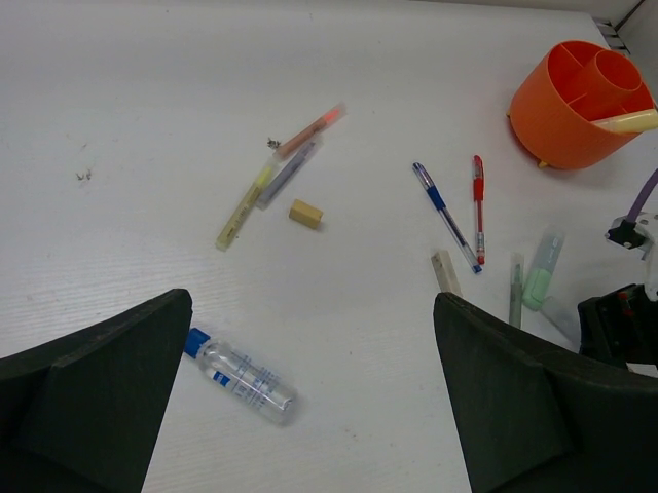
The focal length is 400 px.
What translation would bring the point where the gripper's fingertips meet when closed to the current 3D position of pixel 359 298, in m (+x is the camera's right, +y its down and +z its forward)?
(0.040, 0.029, 0.259)

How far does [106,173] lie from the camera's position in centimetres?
40.2

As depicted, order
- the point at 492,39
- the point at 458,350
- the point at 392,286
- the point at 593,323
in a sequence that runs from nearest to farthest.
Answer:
the point at 458,350 → the point at 593,323 → the point at 392,286 → the point at 492,39

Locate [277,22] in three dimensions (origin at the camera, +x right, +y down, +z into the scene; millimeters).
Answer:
(-65, -310, 535)

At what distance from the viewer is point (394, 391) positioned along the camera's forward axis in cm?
38.0

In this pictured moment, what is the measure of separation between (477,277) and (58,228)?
0.43 m

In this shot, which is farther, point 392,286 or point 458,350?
point 392,286

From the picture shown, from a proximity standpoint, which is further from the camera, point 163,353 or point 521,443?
point 163,353

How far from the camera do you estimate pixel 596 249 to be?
50.3 centimetres

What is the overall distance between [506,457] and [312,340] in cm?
29.9

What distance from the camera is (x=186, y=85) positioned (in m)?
0.46

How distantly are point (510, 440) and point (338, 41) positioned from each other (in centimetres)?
56.5

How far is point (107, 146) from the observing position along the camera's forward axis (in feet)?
1.36

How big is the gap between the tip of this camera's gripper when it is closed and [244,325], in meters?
0.24

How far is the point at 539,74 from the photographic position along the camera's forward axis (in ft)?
1.59

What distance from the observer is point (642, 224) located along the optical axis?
33.8cm

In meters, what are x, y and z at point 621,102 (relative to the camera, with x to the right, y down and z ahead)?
(0.347, -0.176, 0.465)

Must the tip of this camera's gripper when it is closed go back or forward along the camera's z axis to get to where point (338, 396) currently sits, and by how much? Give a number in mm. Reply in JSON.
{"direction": "forward", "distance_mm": 217}

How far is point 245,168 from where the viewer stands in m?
0.44

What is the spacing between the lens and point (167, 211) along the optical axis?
0.40 m

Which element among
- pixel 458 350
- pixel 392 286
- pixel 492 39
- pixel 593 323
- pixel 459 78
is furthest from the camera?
pixel 492 39

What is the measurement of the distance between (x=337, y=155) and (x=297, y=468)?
1.075 feet

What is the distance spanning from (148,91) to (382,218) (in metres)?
0.30

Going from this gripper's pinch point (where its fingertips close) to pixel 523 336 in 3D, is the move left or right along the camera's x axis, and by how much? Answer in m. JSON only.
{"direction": "right", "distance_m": 0.055}

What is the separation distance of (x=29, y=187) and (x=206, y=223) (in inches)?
6.63

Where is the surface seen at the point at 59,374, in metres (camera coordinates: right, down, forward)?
(-0.052, 0.024, 0.077)

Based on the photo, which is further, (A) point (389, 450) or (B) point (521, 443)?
(A) point (389, 450)
